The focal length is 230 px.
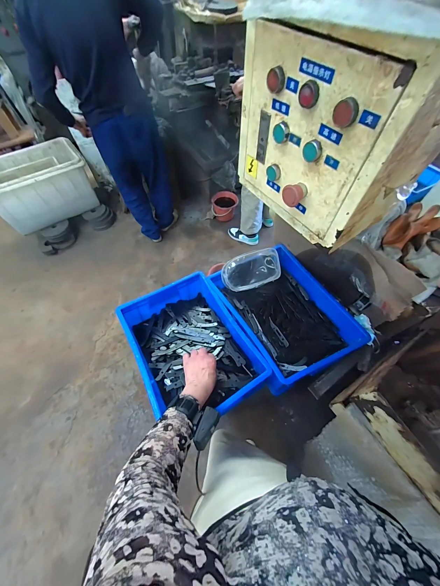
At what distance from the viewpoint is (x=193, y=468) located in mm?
1067

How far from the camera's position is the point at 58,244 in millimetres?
1781

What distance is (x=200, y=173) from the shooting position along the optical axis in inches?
75.76

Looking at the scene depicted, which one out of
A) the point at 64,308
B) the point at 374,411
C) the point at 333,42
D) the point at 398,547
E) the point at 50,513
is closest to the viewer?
the point at 398,547

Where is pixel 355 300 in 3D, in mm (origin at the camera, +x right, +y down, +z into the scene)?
(409, 22, 682)

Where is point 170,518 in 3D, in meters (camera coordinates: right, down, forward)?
(-0.049, 0.226, 0.226)

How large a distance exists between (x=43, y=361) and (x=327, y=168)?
1.72 meters

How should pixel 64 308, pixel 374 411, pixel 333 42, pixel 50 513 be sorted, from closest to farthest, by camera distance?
pixel 333 42
pixel 374 411
pixel 50 513
pixel 64 308

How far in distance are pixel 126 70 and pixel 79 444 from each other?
5.908 ft

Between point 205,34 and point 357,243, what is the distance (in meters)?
1.82

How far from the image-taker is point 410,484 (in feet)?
1.58

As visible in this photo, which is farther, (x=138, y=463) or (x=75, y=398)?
(x=75, y=398)

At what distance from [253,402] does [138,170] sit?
5.116 ft

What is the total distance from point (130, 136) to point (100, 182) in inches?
40.42

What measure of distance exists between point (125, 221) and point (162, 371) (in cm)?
174.0

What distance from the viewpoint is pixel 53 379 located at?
4.171ft

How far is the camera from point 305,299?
77.3 centimetres

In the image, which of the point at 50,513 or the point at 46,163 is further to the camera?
the point at 46,163

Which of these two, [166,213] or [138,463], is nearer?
[138,463]

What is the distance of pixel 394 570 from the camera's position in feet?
0.66

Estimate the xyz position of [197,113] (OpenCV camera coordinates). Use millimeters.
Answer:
(-154, -1230, 1545)

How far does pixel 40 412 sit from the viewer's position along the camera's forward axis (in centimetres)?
121.5

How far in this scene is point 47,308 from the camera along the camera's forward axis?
1490 millimetres
